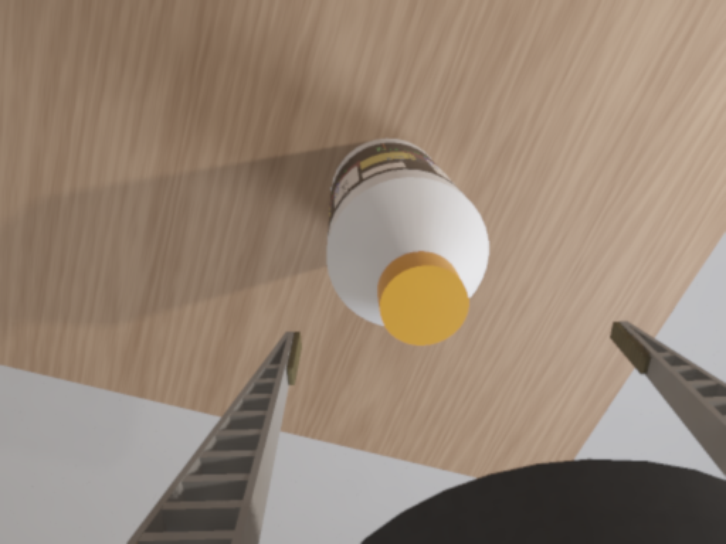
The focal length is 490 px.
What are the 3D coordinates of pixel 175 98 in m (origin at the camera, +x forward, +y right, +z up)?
(0.268, -0.103, 0.095)

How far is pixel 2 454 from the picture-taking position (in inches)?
57.13

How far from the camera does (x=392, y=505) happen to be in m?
1.602

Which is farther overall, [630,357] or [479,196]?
[479,196]

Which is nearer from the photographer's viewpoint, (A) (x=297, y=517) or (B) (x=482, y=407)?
(B) (x=482, y=407)

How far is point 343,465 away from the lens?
1525mm

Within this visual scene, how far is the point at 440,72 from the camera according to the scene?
0.269m

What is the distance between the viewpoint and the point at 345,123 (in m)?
0.278

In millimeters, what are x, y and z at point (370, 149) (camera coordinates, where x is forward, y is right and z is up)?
(259, 4, 65)

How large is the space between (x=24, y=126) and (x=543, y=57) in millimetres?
288

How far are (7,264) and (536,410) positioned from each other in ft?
1.215

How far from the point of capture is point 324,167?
11.30 inches

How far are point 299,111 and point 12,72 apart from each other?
0.152 meters

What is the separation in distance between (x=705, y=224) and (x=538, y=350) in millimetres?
132

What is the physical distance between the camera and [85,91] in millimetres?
265

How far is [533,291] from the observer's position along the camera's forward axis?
32.6cm

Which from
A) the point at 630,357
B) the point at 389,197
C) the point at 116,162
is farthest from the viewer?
the point at 116,162
